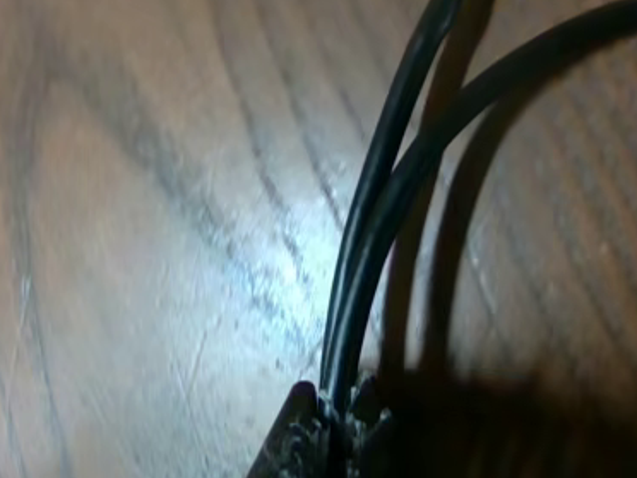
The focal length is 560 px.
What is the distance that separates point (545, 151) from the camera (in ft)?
0.278

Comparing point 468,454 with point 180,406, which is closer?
point 468,454

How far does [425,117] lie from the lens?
9.2cm

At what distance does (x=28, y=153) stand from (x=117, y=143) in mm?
28

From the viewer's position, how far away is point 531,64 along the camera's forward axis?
0.273ft

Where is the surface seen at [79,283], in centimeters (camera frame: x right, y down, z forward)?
(-5.4, 1.0, 12.7)

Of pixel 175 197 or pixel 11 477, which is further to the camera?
pixel 11 477

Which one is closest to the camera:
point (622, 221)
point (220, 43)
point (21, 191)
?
point (622, 221)

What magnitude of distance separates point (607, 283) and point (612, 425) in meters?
0.021

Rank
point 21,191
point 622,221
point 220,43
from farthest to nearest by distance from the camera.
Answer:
point 21,191 > point 220,43 > point 622,221

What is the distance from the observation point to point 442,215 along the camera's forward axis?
9.2 cm

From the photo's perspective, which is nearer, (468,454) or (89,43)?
(468,454)

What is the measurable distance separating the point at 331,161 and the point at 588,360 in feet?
0.174

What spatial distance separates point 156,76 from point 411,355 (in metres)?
0.077

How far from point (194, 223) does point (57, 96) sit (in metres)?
0.049

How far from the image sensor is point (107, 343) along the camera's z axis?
12.3 cm

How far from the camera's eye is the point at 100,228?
124 mm

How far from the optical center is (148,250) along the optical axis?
11.9cm

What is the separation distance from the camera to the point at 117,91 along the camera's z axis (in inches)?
4.78

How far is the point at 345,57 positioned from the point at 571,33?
0.122 ft

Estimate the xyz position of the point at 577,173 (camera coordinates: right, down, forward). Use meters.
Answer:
(0.039, -0.010, 0.083)

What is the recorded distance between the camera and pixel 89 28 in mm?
124

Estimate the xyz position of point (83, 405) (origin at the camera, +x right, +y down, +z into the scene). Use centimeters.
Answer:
(-5.3, 3.8, 12.7)
